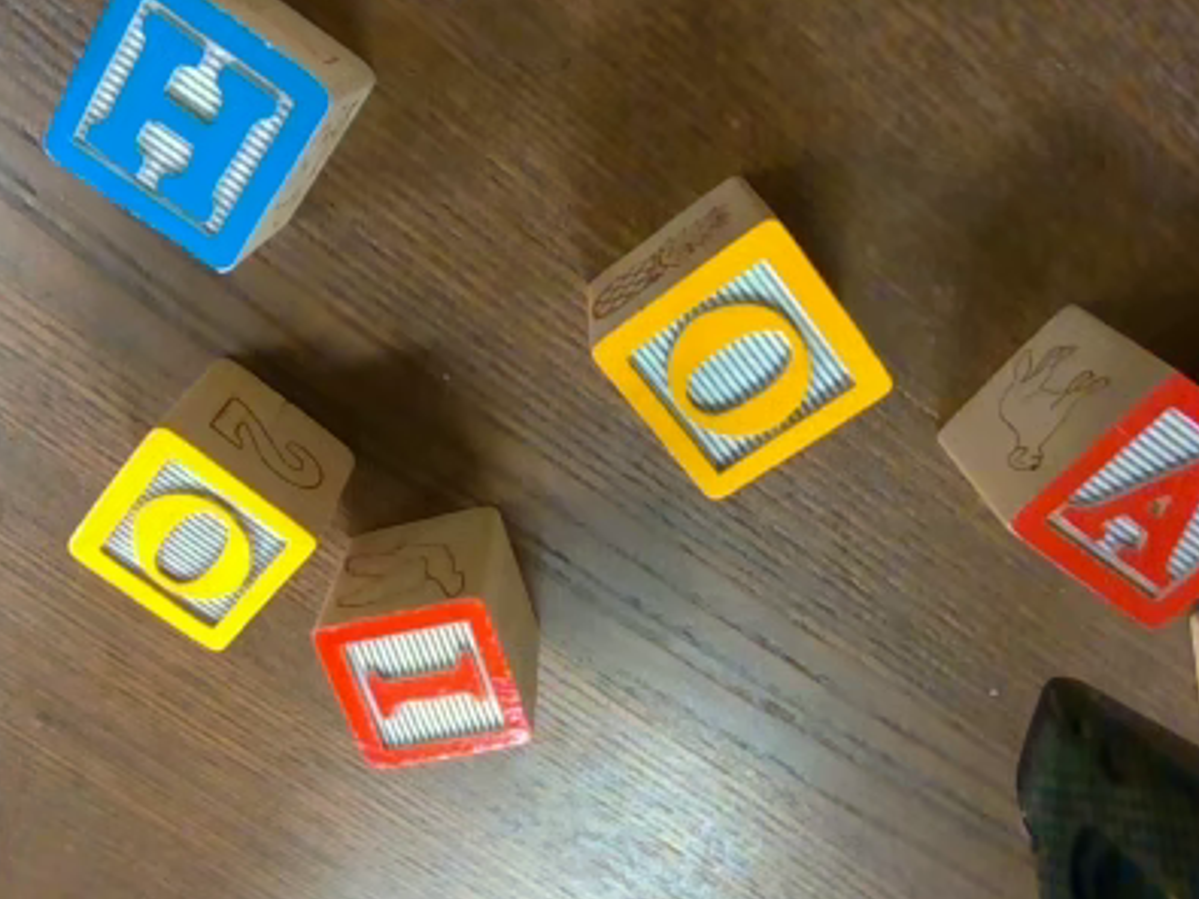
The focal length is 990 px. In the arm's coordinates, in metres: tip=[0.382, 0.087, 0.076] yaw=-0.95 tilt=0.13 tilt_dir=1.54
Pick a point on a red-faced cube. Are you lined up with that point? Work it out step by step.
Red-faced cube: at (429, 633)
Where the gripper would land: (520, 429)
Offset right in the picture ≈ -0.012 m
Offset up in the picture ≈ -0.023 m
Picture right, in the arm's axes = (cos(yaw), sin(yaw)) = (cos(-0.95), sin(-0.95)) = (0.582, -0.813)
Picture up, in the arm's axes = (-sin(yaw), cos(yaw)) = (0.813, 0.582)
Move = offset right × picture right + offset up × picture up = -0.012 × (0.582, -0.813) + (-0.023) × (0.813, 0.582) = (-0.026, -0.004) m
New position = tip + move = (0.382, 0.087) + (-0.026, -0.004) = (0.356, 0.083) m
Distance to move = √((-0.026)² + (-0.004)²) = 0.026 m
Lined up (within 0.02 m)? 0.026 ≥ 0.02, so no
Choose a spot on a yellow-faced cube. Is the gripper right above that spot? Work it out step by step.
Yellow-faced cube: at (733, 353)
Where the gripper would land: (520, 429)
Offset right in the picture ≈ 0.029 m
Offset up in the picture ≈ 0.026 m
Picture right, in the arm's axes = (cos(yaw), sin(yaw)) = (cos(-0.95), sin(-0.95)) = (0.582, -0.813)
Picture up, in the arm's axes = (-sin(yaw), cos(yaw)) = (0.813, 0.582)
Move = offset right × picture right + offset up × picture up = 0.029 × (0.582, -0.813) + 0.026 × (0.813, 0.582) = (0.038, -0.008) m
New position = tip + move = (0.382, 0.087) + (0.038, -0.008) = (0.420, 0.079) m
Distance to move = √(0.038² + (-0.008)²) = 0.039 m
Lined up (within 0.02 m)? 0.039 ≥ 0.02, so no
